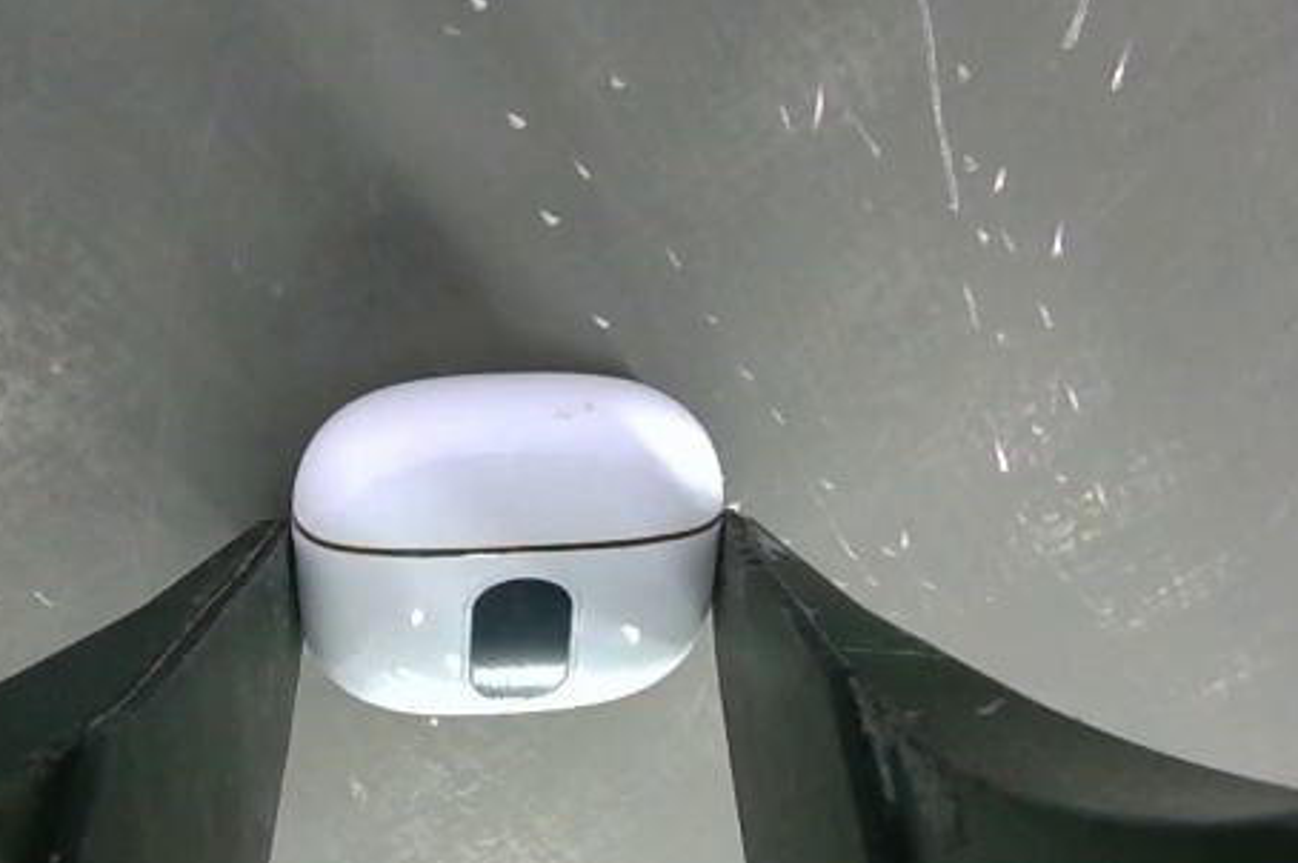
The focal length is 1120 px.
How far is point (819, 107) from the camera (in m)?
0.136
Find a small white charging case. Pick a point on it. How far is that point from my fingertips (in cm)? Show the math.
Where the fingertips would meet: pixel (505, 549), depth: about 14.9 cm
Small white charging case: pixel (504, 532), depth: about 13.0 cm
Ahead = object depth - fingertip depth = 13.0 - 14.9 = -1.9 cm
Right of the fingertips: about 0.0 cm
Down from the fingertips: about -0.4 cm
Total distance = sqrt(ahead^2 + right^2 + down^2) = sqrt((-1.9)^2 + 0.0^2 + (-0.4)^2) = 1.9 cm
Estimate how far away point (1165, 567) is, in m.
0.178
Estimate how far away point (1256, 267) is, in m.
0.156
